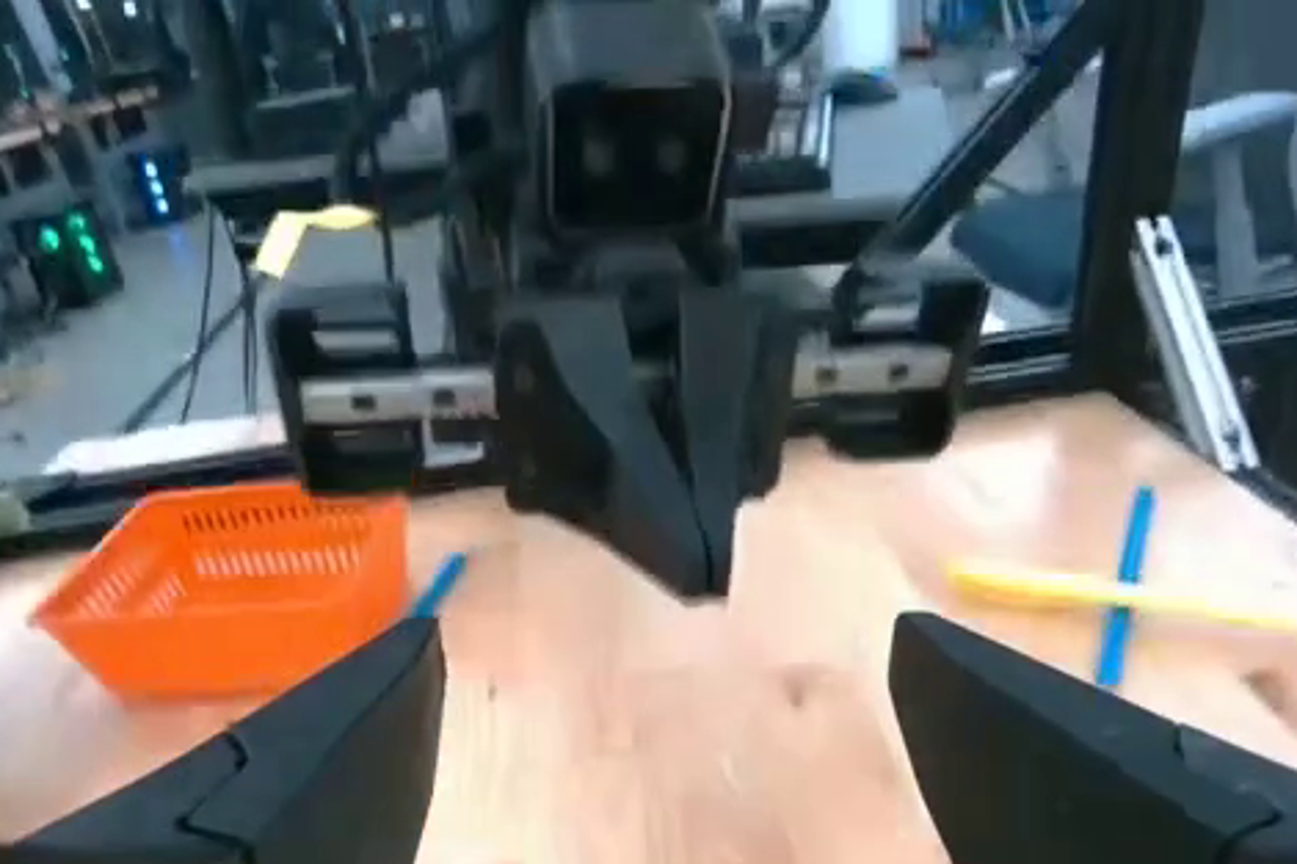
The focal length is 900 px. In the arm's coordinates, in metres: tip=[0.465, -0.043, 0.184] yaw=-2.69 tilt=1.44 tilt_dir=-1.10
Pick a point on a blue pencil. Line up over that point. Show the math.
Blue pencil: at (1119, 622)
Spot straight below the gripper: below the image
Offset right in the image ≈ 0.188 m
Offset up in the image ≈ 0.223 m
Image right, in the arm's axes = (cos(yaw), sin(yaw)) = (cos(-2.69), sin(-2.69)) = (-0.900, -0.436)
Image up, in the arm's axes = (-sin(yaw), cos(yaw)) = (0.436, -0.900)
Move = offset right * image right + offset up * image up = 0.188 * (-0.900, -0.436) + 0.223 * (0.436, -0.900) = (-0.072, -0.283) m
New position = tip + move = (0.465, -0.043) + (-0.072, -0.283) = (0.393, -0.326) m
Length of the move = sqrt((-0.072)^2 + (-0.283)^2) = 0.292 m
Lined up already (within 0.02 m)? 0.292 >= 0.02, so no
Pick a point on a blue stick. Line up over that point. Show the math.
Blue stick: at (451, 570)
Spot straight below the gripper: below the image
Offset right in the image ≈ -0.113 m
Offset up in the image ≈ 0.325 m
Image right, in the arm's axes = (cos(yaw), sin(yaw)) = (cos(-2.69), sin(-2.69)) = (-0.900, -0.436)
Image up, in the arm's axes = (-sin(yaw), cos(yaw)) = (0.436, -0.900)
Move = offset right * image right + offset up * image up = -0.113 * (-0.900, -0.436) + 0.325 * (0.436, -0.900) = (0.243, -0.243) m
New position = tip + move = (0.465, -0.043) + (0.243, -0.243) = (0.708, -0.286) m
Length of the move = sqrt(0.243^2 + (-0.243)^2) = 0.344 m
Lined up already (within 0.02 m)? 0.344 >= 0.02, so no
